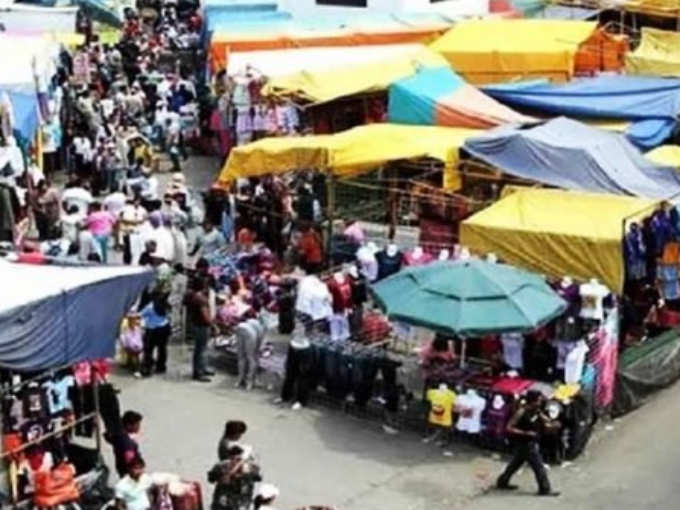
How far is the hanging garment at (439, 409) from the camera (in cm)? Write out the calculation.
Edge pixels: (441, 386), (441, 427)
Physical size ≈ 40.2 cm
Size in pixels = 427 − 386 = 41 px
Focal length ≈ 1610 px
Depth = focal length × physical size ÷ size in pixels = 1610 × 40.2 ÷ 41 = 1578.6 cm
